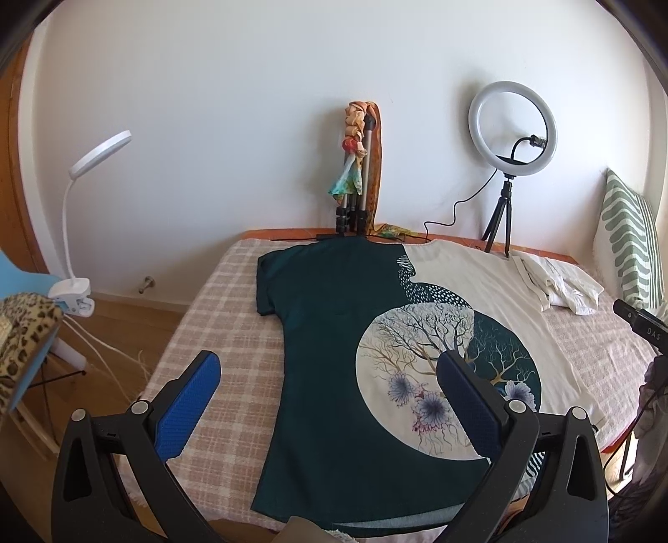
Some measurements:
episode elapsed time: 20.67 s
what is distance between the T-shirt near (335, 333) and the spot near (354, 166)
I need it in centimetres. Format: JSON
Answer:
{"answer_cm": 37.0}
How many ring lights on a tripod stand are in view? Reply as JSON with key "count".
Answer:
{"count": 1}
depth from camera for point (260, 331)
I need it in centimetres. Format: JSON
Answer:
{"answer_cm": 36.7}
please estimate depth for the T-shirt near (335, 333)
I need it in centimetres. Format: JSON
Answer:
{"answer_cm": 35.7}
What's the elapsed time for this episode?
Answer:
20.67 s
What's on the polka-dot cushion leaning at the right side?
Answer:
The cushion at the right isn't polka-dot; it has green and white stripes.
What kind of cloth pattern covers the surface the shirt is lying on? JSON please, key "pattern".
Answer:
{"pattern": "checked"}
Point (418, 401) and the spot near (354, 166): which of them is farther from the lens? Format: JSON
Answer:
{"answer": "spot near (354, 166)"}
